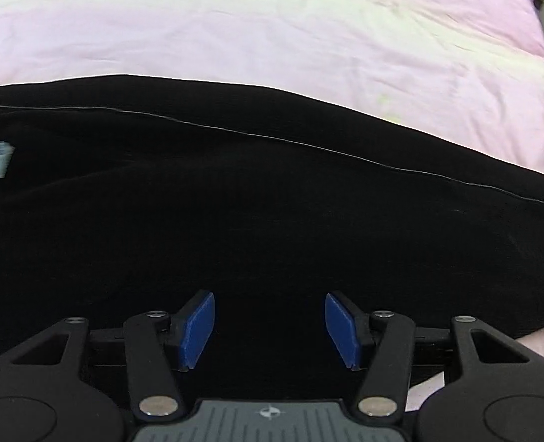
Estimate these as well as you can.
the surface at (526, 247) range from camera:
35 centimeters
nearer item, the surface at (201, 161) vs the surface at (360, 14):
the surface at (201, 161)
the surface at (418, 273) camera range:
30 centimeters
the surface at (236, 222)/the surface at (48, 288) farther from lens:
the surface at (236, 222)
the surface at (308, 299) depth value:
26 centimeters
